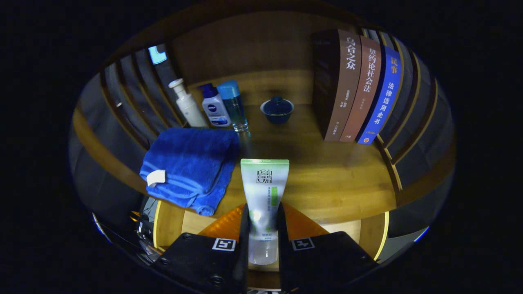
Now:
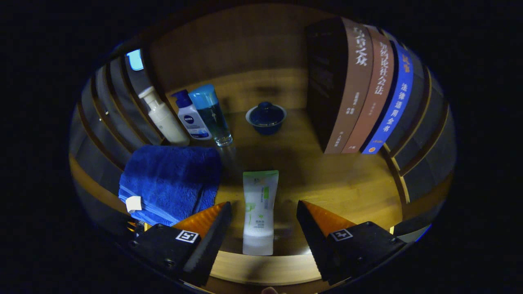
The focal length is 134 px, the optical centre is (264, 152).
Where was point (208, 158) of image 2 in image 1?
[230, 137]
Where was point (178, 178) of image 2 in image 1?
[204, 152]
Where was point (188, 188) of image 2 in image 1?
[214, 158]
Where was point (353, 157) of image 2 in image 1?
[349, 145]
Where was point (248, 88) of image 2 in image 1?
[264, 85]
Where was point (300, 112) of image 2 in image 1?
[307, 106]
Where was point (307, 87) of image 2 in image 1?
[313, 85]
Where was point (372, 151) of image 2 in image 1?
[366, 141]
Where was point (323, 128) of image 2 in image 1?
[324, 119]
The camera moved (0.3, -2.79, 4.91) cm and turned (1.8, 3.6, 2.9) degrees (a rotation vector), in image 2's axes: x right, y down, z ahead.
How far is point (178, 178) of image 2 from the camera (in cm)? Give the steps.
In image 1: (204, 152)
Lens distortion: too large to triangulate
Estimated depth ~ 14.4 cm
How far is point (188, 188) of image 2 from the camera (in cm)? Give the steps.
In image 1: (214, 158)
Lens distortion: too large to triangulate
Estimated depth ~ 13.8 cm
